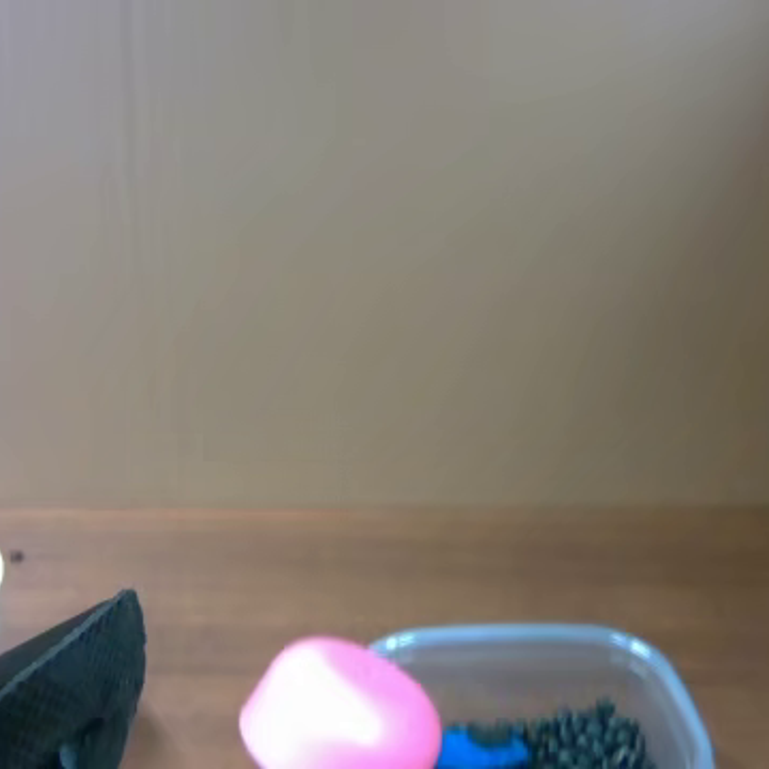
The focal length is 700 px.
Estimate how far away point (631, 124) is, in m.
0.576
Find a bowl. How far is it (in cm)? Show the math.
Position in the image: (496, 671)
Edge pixels: (372, 644), (695, 709)
Span in pixels = sqrt((695 - 372)^2 + (709 - 644)^2) = 329 px
Actual span: about 15.5 cm
Distance = focal length * actual span / span in pixels = 700 * 15.5 / 329 = 33.0 cm
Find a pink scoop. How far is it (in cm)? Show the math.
Position in the image: (340, 714)
Edge pixels: (246, 702), (430, 702)
Span in pixels = 430 - 246 = 184 px
Actual span: about 6.5 cm
Distance = focal length * actual span / span in pixels = 700 * 6.5 / 184 = 24.7 cm
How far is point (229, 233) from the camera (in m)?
0.578
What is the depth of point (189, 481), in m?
0.636
